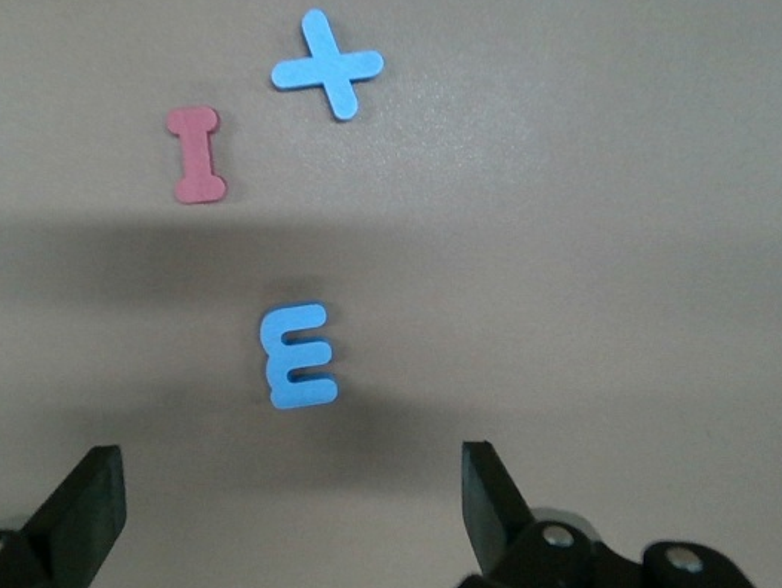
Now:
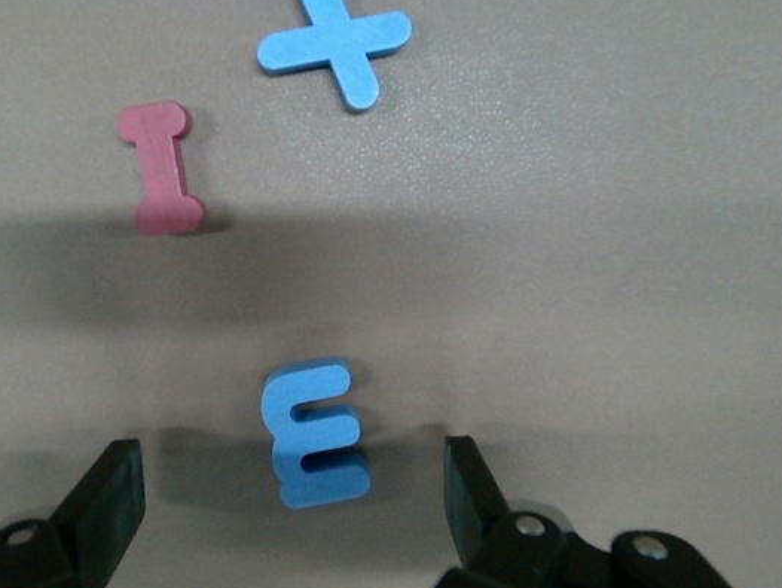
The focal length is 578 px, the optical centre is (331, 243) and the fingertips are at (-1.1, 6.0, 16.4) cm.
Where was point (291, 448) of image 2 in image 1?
[281, 364]
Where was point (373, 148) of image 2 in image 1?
[352, 147]
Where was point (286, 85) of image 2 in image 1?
[290, 98]
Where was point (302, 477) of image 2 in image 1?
[288, 385]
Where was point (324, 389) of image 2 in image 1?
[308, 321]
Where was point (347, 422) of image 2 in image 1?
[323, 347]
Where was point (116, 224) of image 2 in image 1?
[160, 194]
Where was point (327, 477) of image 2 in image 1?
[307, 386]
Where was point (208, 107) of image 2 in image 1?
[233, 111]
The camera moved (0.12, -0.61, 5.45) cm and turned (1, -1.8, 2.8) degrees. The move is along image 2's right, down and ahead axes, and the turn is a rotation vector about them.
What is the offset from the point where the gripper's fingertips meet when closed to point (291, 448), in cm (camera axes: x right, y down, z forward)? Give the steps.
Match in image 1: (281, 364)
Lens distortion: small
With the camera's turn undone = (281, 364) rotated by (-1, 1.8, -2.8) degrees = (305, 376)
Disparity in y = 376 - 448 = -72 px
Pixels from centre = 376 - 243 = 133 px
Depth = (focal length * move down - pixels from centre * move ahead) / disparity = (578 * (-0.61) - 133 * 5.45) / (-72) = (-352.58 - 724.85) / (-72) = -1077.43 / (-72) = 15.0 cm
Right of the camera = (x - centre x) * depth / focal length = (291 - 331) * 15.0 / 578 = -1.0 cm
Down from the camera = (y - centre y) * depth / focal length = (448 - 243) * 15.0 / 578 = 5.3 cm
From the fingertips = (right, down, depth) - fingertips = (-1.0, 5.3, 15.0) - (-1.1, 6.0, 16.4) = (0.1, -0.7, -1.4) cm
If I closed now, would that point be between the fingertips? yes
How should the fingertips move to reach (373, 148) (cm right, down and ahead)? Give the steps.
Match in image 1: (352, 147)
Lens distortion: small
With the camera's turn undone = (352, 147) rotated by (-1, 1.8, -2.8) degrees = (366, 156)
Disparity in y = 156 - 148 = 8 px, too small to triangulate
Depth: about 14.8 cm
Right of the camera = (x - centre x) * depth / focal length = (373 - 331) * 14.8 / 578 = 1.1 cm
Down from the camera = (y - centre y) * depth / focal length = (148 - 243) * 14.8 / 578 = -2.4 cm
From the fingertips = (right, down, depth) - fingertips = (1.1, -2.4, 14.8) - (-1.1, 6.0, 16.4) = (2.2, -8.4, -1.6) cm
If I closed now, would that point be between the fingertips? no
